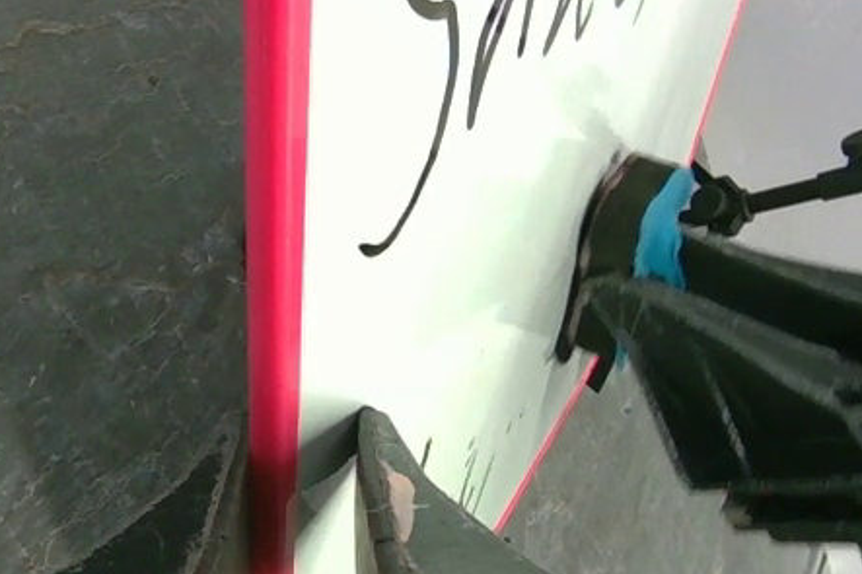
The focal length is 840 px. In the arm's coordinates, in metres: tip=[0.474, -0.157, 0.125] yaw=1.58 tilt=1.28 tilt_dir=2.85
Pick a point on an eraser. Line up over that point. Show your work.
Eraser: pixel (660, 224)
Spot straight below the gripper: (7, 480)
Gap right in the picture ≈ 0.138 m
Gap up in the picture ≈ 0.076 m
Picture right, in the arm's axes = (cos(yaw), sin(yaw)) = (cos(1.58), sin(1.58)) = (-0.009, 1.000)
Picture up, in the arm's axes = (-sin(yaw), cos(yaw)) = (-1.000, -0.009)
Move = gap right × picture right + gap up × picture up = 0.138 × (-0.009, 1.000) + 0.076 × (-1.000, -0.009) = (-0.077, 0.137) m
Goal = tip + move = (0.474, -0.157) + (-0.077, 0.137) = (0.397, -0.020) m
Length of the move = √((-0.077)² + 0.137²) = 0.157 m
Already lined up (within 0.02 m)? 0.157 ≥ 0.02, so no
